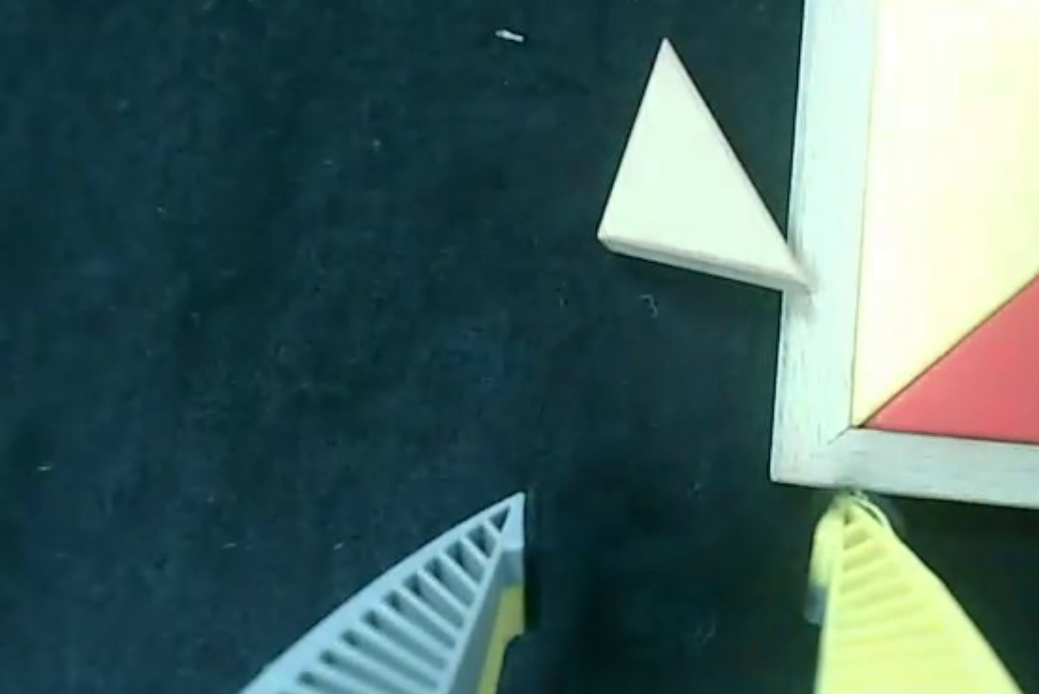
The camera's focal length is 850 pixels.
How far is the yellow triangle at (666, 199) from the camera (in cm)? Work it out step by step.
Physical span: about 2.4 cm
Edge pixels: (602, 238), (735, 160)
Span in pixels = sqrt((735 - 602)^2 + (238 - 160)^2) = 154 px
Distance from the camera = focal length * physical span / span in pixels = 850 * 2.4 / 154 = 13.2 cm
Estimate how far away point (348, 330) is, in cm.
14.1
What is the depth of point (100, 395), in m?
0.143
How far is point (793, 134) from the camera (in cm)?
14.0
